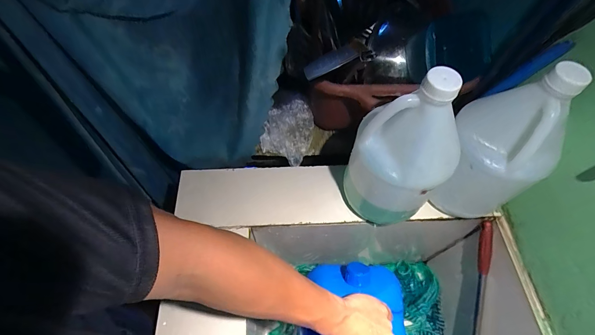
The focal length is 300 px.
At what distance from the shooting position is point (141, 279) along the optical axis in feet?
0.737

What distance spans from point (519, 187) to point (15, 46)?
2.693 ft

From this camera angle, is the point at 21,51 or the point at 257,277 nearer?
the point at 257,277

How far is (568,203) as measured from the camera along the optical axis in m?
0.453

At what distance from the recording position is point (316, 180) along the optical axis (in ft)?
1.994

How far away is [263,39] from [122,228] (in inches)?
13.34

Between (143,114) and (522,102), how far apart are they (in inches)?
25.79

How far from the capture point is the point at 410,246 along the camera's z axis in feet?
2.826

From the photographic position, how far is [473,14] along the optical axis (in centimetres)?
54.0

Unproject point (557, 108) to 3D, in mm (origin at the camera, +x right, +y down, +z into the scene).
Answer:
(314, -71, 367)

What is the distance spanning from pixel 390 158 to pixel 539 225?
302 millimetres

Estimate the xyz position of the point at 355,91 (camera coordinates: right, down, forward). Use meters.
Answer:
(0.107, -0.140, 0.561)

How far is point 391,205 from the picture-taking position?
0.471 meters

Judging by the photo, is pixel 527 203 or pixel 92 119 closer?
pixel 527 203

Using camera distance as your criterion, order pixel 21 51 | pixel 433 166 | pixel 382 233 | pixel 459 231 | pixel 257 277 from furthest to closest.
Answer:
pixel 382 233 > pixel 459 231 > pixel 21 51 > pixel 433 166 > pixel 257 277

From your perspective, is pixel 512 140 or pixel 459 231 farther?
pixel 459 231

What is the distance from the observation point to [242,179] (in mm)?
605

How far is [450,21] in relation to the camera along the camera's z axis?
1.709ft

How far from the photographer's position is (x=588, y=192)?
0.424 metres

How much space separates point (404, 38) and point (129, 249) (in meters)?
0.623

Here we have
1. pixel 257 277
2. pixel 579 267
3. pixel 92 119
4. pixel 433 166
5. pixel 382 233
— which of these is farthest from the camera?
pixel 382 233

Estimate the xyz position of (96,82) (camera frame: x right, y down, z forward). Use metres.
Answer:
(-0.370, -0.156, 0.559)

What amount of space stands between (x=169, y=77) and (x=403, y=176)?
504 mm
